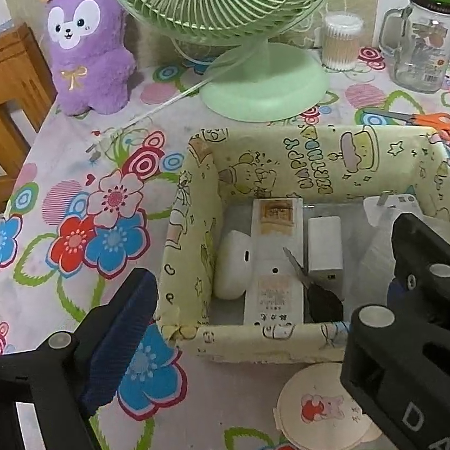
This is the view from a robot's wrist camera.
Q: If the goal is to get the white charger at (324, 245) farther from the photo's vertical midline, should I tap its left or right side?
1) left 2) right
A: 1) left
Q: If the gripper is at the image centre, which way, right or left, must it move in the image to reach the round bear coaster at (320, 411)?
1) right 2) left
A: 1) right
